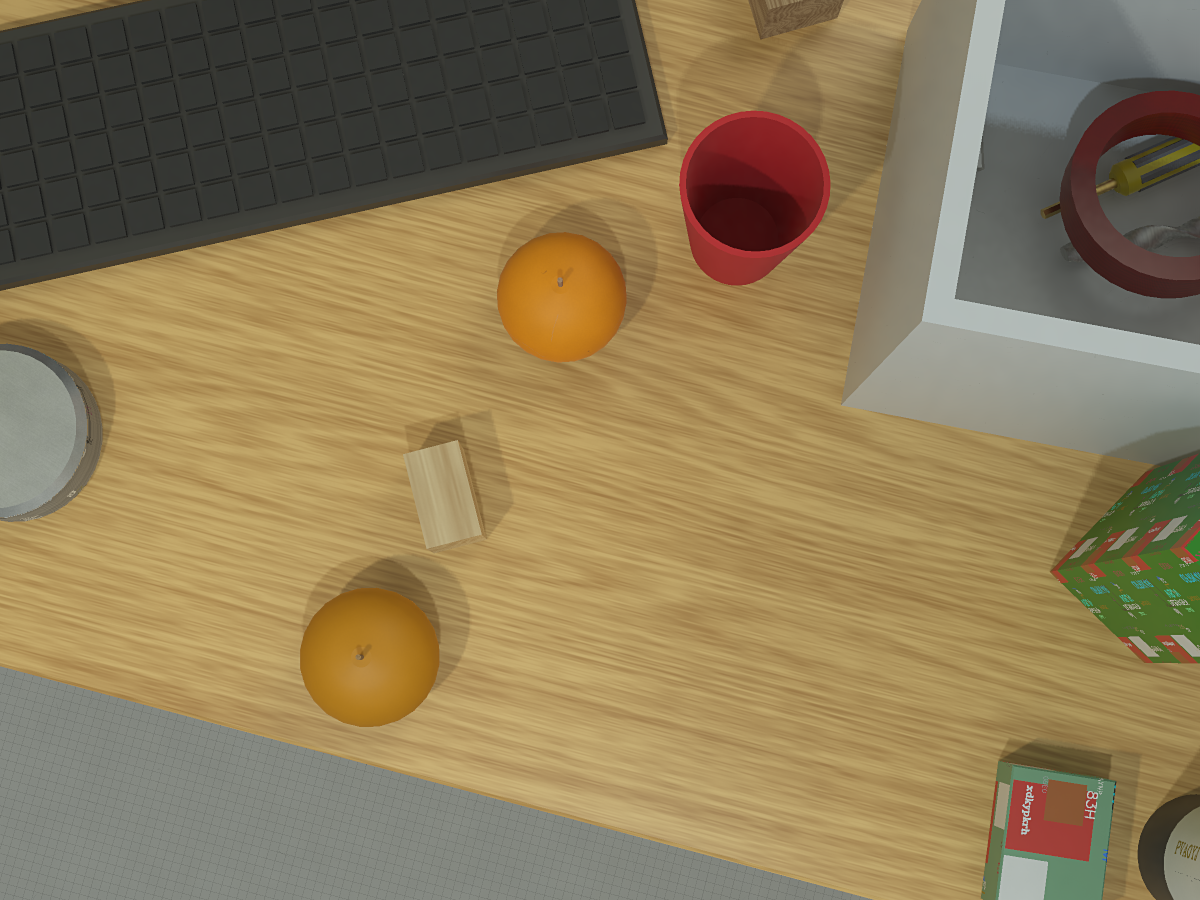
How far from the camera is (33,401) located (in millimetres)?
834

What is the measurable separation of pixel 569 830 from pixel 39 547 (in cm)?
98.8

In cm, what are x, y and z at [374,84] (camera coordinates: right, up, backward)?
(-11.4, 18.4, -87.2)

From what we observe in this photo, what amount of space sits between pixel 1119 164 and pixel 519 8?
0.312 meters

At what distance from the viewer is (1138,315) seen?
2.861ft

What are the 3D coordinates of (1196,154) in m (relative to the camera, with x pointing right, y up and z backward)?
(0.298, 0.148, -0.864)

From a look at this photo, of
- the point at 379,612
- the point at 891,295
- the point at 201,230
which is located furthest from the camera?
the point at 201,230

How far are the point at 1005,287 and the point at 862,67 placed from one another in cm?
13.6

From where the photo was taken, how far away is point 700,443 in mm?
867

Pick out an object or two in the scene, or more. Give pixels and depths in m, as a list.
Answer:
- screwdriver (1145, 169): 0.863 m

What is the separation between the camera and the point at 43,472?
32.69 inches

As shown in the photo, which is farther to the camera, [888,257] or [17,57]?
[17,57]

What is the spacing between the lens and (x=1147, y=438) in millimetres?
800

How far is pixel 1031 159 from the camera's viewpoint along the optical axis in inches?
34.71

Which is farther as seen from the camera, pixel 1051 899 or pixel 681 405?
pixel 681 405

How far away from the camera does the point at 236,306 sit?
876 mm

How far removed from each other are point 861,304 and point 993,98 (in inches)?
5.15

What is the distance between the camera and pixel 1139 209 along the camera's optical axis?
0.879m
